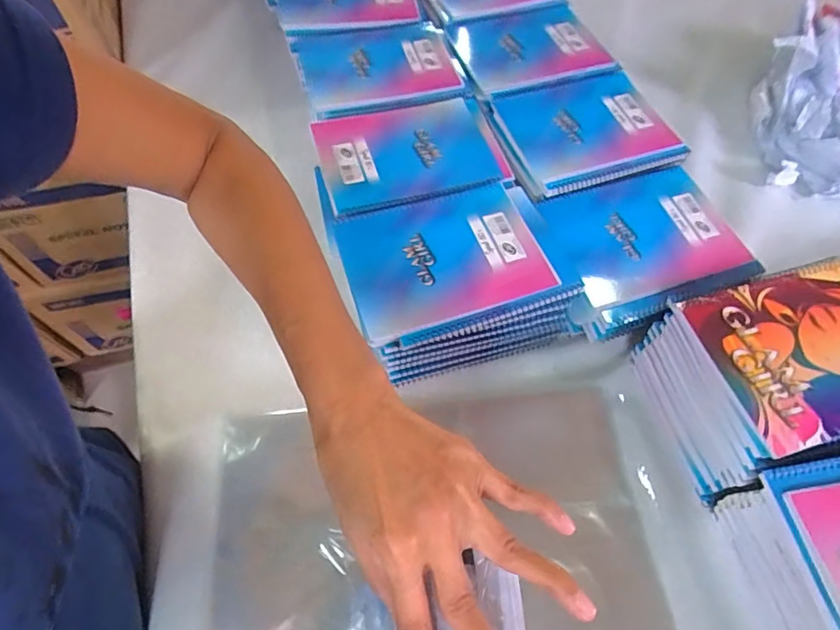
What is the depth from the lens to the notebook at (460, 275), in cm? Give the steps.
Opposite edges: (352, 299), (539, 241)
Physical span parallel to the image plane ≈ 20.2 cm
Span in pixels = √((539 − 352)² + (299 − 241)²) = 196 px
Focal length ≈ 500 px
Depth = focal length × physical span / span in pixels = 500 × 20.2 / 196 = 51.5 cm
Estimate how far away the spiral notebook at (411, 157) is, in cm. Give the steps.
Opposite edges: (321, 172), (492, 134)
Physical span parallel to the image plane ≈ 20.9 cm
Span in pixels = √((492 − 321)² + (172 − 134)²) = 175 px
Depth = focal length × physical span / span in pixels = 500 × 20.9 / 175 = 59.7 cm
